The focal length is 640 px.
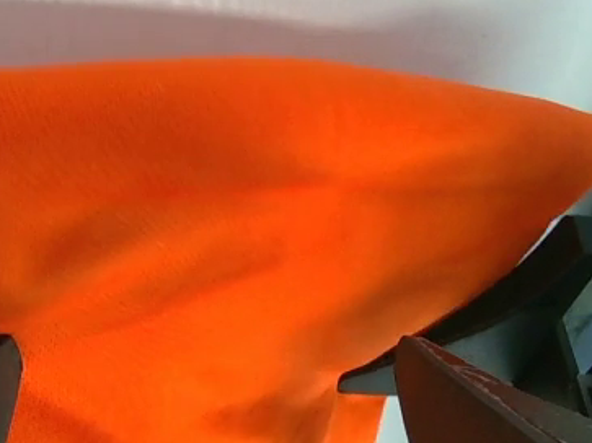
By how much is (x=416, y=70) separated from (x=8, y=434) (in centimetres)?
16.9

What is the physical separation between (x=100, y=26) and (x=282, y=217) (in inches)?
2.81

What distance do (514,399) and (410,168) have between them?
94 mm

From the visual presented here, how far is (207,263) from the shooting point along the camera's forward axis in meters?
0.165

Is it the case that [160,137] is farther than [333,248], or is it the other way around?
[333,248]

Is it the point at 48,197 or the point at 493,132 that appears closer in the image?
the point at 48,197

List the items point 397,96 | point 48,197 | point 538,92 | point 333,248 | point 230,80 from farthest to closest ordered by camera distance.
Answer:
point 538,92 → point 333,248 → point 397,96 → point 230,80 → point 48,197

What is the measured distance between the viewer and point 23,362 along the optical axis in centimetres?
13.9

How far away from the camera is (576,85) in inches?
13.38

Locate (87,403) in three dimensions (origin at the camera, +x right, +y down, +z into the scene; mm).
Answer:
(-56, 49, 162)

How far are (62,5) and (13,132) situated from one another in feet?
0.092

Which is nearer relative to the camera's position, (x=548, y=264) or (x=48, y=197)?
(x=48, y=197)

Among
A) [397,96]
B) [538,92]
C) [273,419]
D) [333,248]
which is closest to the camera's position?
[397,96]

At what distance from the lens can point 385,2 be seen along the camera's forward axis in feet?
0.635

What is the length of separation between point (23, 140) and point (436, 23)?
0.491 ft

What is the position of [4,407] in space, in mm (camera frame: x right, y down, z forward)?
(-63, 40, 128)

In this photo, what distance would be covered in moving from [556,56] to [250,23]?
0.191m

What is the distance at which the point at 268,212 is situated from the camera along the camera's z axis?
0.562ft

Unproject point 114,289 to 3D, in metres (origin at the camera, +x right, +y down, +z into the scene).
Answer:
(-0.043, 0.016, 0.145)

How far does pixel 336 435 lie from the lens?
11.65 inches

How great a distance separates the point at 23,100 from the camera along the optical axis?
0.363ft

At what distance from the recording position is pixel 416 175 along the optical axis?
0.193 metres

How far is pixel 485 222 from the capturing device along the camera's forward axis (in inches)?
9.18
